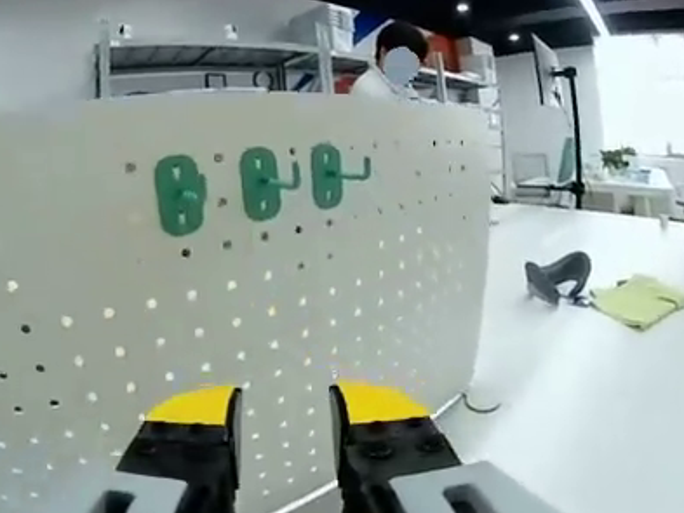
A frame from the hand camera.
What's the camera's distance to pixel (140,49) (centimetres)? Estimated at 160.0 cm.
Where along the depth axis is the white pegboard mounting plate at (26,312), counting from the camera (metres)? About 0.141 m from the camera.
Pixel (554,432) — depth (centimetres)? 36.8 cm, roughly.
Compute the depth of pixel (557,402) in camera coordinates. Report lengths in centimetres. I'd estimate 41.7 cm.
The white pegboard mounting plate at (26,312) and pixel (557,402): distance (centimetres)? 56.9 cm or so.
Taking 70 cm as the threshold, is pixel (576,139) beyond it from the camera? Yep
